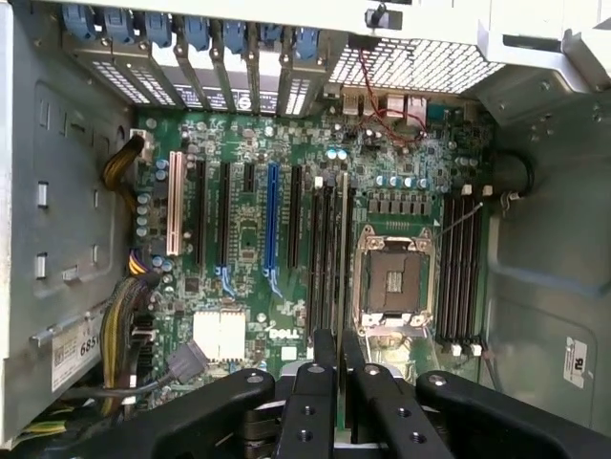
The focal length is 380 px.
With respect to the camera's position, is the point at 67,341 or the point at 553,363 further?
the point at 553,363

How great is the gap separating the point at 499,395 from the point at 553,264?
24.0 centimetres

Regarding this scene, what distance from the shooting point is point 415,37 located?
191 mm

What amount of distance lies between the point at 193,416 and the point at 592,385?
11.00 inches

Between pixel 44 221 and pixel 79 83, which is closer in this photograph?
pixel 44 221

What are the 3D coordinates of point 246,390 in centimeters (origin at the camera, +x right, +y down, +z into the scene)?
(-1.5, 3.9, 9.4)

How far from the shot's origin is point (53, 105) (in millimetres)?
207

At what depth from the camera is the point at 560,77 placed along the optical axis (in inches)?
8.64

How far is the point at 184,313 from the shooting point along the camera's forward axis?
33.0 centimetres

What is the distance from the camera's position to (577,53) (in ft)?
0.695

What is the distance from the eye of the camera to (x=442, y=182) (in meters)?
0.353

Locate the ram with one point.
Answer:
(342,249)

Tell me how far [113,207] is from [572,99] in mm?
332

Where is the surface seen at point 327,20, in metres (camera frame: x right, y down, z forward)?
(0.011, -0.105, 0.184)

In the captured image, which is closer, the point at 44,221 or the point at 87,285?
the point at 44,221

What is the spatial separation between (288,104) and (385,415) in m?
0.263

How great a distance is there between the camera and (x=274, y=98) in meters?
0.287

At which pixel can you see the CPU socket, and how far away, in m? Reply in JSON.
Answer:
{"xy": [393, 282], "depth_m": 0.352}

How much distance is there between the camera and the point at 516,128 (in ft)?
1.066
